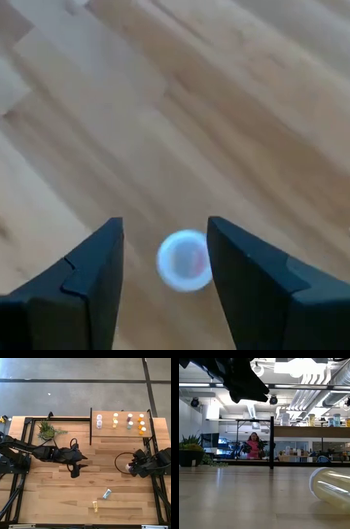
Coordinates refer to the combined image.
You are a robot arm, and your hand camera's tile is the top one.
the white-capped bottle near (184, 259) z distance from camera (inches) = 6.7
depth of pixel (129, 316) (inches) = 8.7
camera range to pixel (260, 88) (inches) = 10.4
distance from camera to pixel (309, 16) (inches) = 11.0
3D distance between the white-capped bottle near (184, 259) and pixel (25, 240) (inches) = 5.3
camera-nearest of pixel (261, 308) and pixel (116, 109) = pixel (261, 308)
